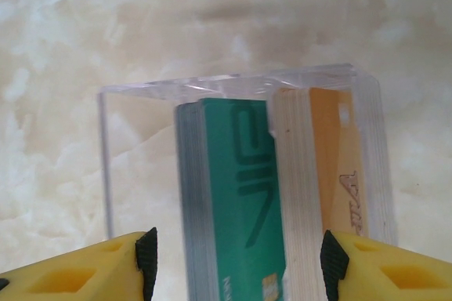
Question: Sideways, where's the teal credit card at (240, 145) compared to the fingertips? I need it in centimeters. Return JSON. Use signs: + is right.
Answer: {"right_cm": 0.1}

Question: How much further along its pointing direction must the tool tip go to reach the level of the teal credit card at (240, 145)? I need it in centimeters. Return JSON.
Answer: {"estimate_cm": 3.8}

